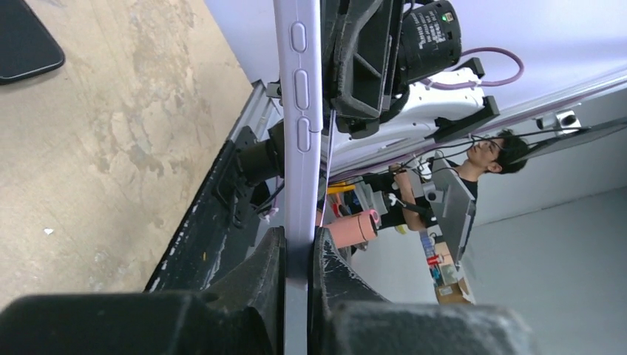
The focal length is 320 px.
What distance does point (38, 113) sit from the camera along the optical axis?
257 mm

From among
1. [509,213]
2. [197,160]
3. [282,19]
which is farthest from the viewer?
[509,213]

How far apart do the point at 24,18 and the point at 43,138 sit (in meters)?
0.10

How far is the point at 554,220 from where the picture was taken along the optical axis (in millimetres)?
3089

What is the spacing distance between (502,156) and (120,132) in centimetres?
158.0

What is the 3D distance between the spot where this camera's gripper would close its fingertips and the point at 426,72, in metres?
0.20

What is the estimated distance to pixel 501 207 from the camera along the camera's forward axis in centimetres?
319.7

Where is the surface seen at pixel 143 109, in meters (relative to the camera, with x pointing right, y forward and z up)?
(-0.206, 0.371, 0.083)

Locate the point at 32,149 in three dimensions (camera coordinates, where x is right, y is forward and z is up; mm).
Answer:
(-223, 245, 24)

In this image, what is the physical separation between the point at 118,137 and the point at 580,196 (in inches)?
152.56

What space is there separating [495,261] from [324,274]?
3500mm

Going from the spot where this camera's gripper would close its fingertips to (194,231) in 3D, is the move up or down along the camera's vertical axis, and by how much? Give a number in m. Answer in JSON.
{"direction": "down", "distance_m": 0.037}

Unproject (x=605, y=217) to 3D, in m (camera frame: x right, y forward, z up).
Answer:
(2.689, 2.938, -0.341)

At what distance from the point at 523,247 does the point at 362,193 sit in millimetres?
2417

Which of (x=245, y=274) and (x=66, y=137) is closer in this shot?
(x=245, y=274)

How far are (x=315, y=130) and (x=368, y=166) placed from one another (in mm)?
749

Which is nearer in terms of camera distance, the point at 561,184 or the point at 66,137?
the point at 66,137

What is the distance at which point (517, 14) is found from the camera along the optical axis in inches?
24.54

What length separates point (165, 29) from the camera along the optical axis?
461 millimetres

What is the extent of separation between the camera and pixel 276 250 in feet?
0.36

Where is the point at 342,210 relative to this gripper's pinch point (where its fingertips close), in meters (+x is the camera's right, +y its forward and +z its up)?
(0.090, 0.925, -0.075)

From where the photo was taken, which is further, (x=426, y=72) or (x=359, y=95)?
(x=426, y=72)

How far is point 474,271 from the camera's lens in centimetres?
305.7

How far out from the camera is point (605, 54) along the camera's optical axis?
2.188 feet

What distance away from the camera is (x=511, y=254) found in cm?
304.3

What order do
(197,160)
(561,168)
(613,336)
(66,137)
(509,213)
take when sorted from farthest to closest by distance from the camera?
1. (509,213)
2. (561,168)
3. (613,336)
4. (197,160)
5. (66,137)

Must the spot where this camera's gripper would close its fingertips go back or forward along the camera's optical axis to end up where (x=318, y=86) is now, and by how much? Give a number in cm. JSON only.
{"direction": "back", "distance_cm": 5.6}
